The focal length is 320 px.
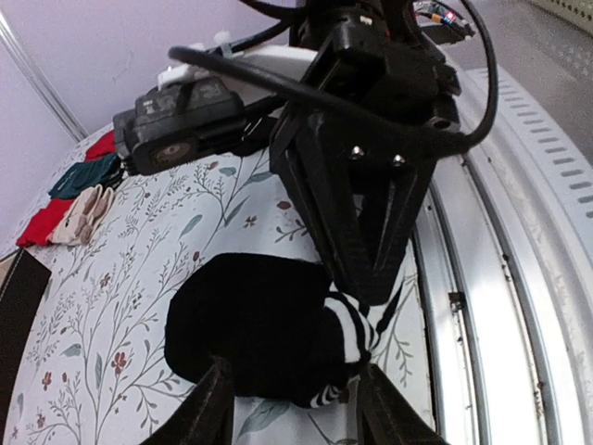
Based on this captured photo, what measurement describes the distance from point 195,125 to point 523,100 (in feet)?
0.786

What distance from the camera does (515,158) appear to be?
162mm

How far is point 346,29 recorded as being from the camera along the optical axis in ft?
0.337

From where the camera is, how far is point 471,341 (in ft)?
0.377

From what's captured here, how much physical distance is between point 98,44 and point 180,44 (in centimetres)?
20.4

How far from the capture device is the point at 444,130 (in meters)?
0.124

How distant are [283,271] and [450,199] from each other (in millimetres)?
103

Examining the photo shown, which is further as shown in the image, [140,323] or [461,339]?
[140,323]

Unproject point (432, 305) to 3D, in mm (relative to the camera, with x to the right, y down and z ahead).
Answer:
(64, 40, 132)

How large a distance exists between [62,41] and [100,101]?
0.616 ft

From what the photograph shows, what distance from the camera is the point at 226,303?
164mm

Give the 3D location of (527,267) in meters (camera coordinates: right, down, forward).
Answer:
(0.111, 0.023, 0.121)

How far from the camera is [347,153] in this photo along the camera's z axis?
12.2cm

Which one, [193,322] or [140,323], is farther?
[140,323]

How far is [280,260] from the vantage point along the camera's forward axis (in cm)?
17.8

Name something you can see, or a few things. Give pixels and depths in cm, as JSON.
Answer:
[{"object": "metal rail", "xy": [500, 277], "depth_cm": 12.5}, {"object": "sock", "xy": [258, 334], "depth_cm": 14.8}]

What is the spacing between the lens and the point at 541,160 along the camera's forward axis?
6.01 inches

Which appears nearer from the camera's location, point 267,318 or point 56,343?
point 267,318
